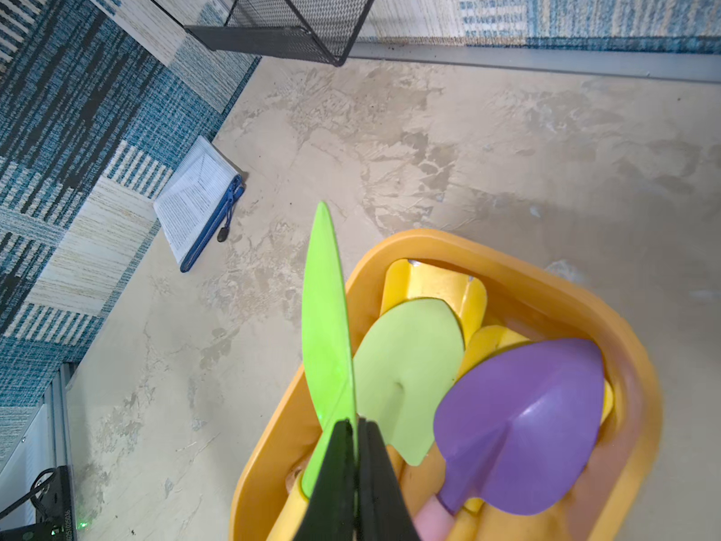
What's the distance from my viewpoint to the surface at [75, 393] in mm? Format: JSON
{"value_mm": 547}
How far away from the viewer does the square yellow scoop located at [432, 286] sit in mm? Format: JSON
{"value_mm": 214}
what depth is the surface at [377, 240] at
Report lengths in mm. Format: JSON
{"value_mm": 299}
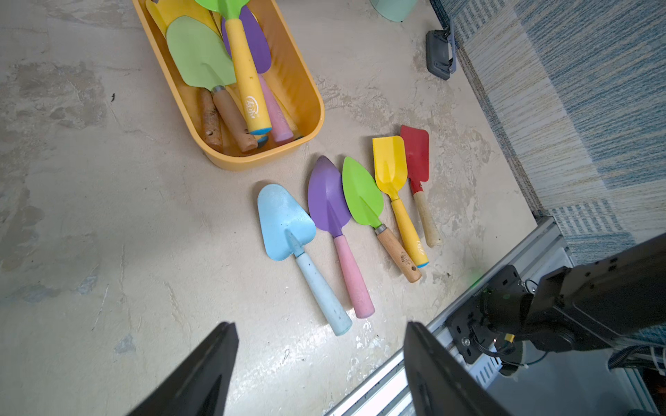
What's the distance from my viewpoint to the yellow shovel located at [388, 162] in mm? Format: JSON
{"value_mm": 381}
How far away from the viewer does the purple shovel located at [327, 195] sit in mm? Format: JSON
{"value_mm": 335}
what depth is the surface at [382, 273] at
Report lengths in mm. Format: JSON
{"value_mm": 353}
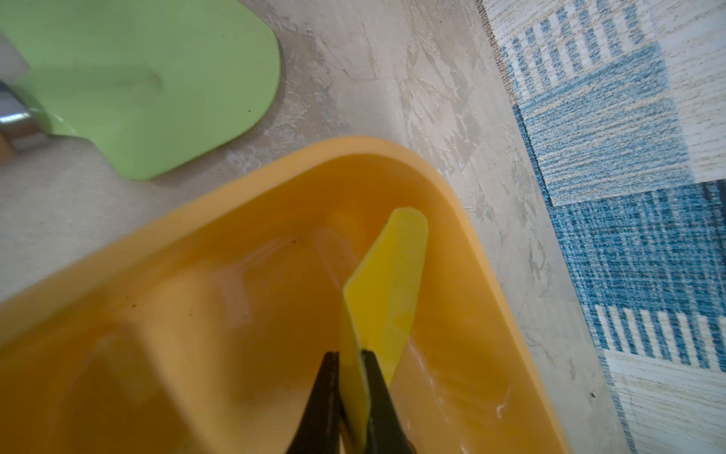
What's the distance from my viewpoint to the surface at [449, 98] in mm? Format: JSON
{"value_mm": 205}
How far away from the viewer does the surface at [439, 39] sit in mm? Format: JSON
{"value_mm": 207}
what depth is the surface at [342, 129] at
Report lengths in mm. Format: JSON
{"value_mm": 148}
